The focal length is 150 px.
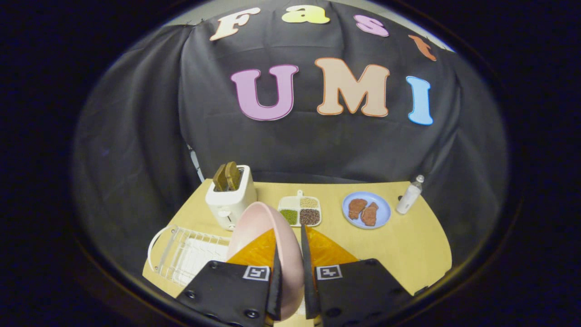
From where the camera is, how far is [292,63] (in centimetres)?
46.2

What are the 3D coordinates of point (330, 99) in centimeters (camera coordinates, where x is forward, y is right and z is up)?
(54.2, 14.8, 33.4)

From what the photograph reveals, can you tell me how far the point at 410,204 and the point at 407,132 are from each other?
1.325 ft

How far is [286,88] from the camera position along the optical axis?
20.80 inches

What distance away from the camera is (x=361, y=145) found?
0.648 meters

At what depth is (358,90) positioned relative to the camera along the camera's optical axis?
1.655 ft

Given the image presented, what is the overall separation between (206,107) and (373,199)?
902 mm

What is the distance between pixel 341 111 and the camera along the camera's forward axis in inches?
22.40

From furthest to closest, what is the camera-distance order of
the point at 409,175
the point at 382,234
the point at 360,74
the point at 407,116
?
the point at 409,175 > the point at 407,116 > the point at 360,74 > the point at 382,234

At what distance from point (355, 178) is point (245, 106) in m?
0.681

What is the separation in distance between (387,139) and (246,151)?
0.701 meters

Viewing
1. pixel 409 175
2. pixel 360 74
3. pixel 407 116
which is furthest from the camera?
pixel 409 175

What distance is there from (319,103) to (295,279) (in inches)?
25.03

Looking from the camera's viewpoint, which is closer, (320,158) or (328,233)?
(328,233)

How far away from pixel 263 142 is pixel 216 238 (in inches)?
19.95

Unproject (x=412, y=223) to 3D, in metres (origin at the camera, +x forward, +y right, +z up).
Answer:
(0.417, 0.472, -0.250)

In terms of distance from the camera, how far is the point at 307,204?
1.795 feet

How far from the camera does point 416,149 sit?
582 mm

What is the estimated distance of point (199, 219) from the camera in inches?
18.18

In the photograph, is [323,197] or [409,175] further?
[409,175]

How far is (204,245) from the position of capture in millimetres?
353

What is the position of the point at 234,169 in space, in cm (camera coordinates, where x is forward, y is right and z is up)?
(45.2, -19.3, -0.1)
